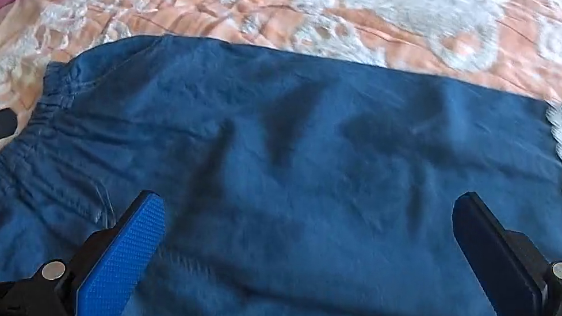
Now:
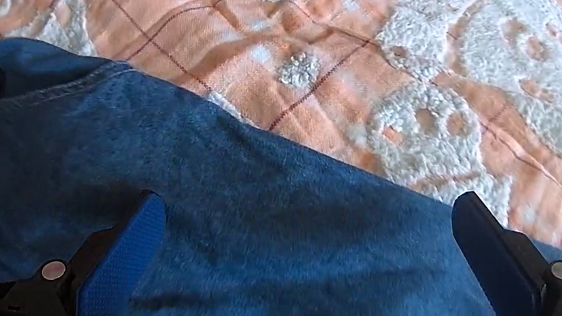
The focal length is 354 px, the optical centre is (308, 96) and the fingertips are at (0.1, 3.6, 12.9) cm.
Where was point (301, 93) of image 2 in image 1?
[254, 34]
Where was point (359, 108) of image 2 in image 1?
[285, 35]
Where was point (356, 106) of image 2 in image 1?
[283, 34]
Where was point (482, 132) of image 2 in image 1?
[357, 31]
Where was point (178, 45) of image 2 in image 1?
[187, 29]
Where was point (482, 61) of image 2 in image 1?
[358, 3]
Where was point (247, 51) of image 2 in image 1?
[223, 22]
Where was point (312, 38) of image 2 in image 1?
[254, 10]
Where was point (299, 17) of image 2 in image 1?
[246, 5]
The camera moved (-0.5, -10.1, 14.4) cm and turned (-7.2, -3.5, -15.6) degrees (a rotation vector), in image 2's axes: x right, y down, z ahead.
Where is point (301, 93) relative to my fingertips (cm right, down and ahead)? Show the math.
In image 1: (254, 34)
Lens distortion: small
Without the rotation = (254, 34) rotated by (7.2, 3.5, 15.6) degrees = (300, -22)
Parallax in y = -22 - 93 = -115 px
Pixels from centre = -22 - 96 = -118 px
Depth = (focal length × move down - pixels from centre × move ahead) / parallax = (354 × (-10.1) - (-118) × 14.4) / (-115) = (-3575.4 - (-1699.2)) / (-115) = -1876.2 / (-115) = 16.3 cm
Right of the camera = (x - centre x) × depth / focal length = (301 - 308) × 16.3 / 354 = -0.3 cm
Down from the camera = (y - centre y) × depth / focal length = (93 - 96) × 16.3 / 354 = -0.1 cm
Offset = (right, down, depth) - fingertips = (-0.3, -0.1, 16.3) - (0.1, 3.6, 12.9) = (-0.4, -3.7, 3.4) cm
Would the fingertips close on that exact spot? no
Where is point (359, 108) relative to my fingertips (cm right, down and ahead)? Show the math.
In image 1: (285, 35)
Lens distortion: small
Without the rotation = (285, 35) rotated by (7.2, 3.5, 15.6) degrees = (330, -13)
Parallax in y = -13 - 108 = -121 px
Pixels from centre = -13 - 96 = -109 px
Depth = (focal length × move down - pixels from centre × move ahead) / parallax = (354 × (-10.1) - (-109) × 14.4) / (-121) = (-3575.4 - (-1569.6)) / (-121) = -2005.8 / (-121) = 16.6 cm
Right of the camera = (x - centre x) × depth / focal length = (359 - 308) × 16.6 / 354 = 2.4 cm
Down from the camera = (y - centre y) × depth / focal length = (108 - 96) × 16.6 / 354 = 0.6 cm
Offset = (right, down, depth) - fingertips = (2.4, 0.6, 16.6) - (0.1, 3.6, 12.9) = (2.3, -3.0, 3.7) cm
Would the fingertips close on that exact spot? no
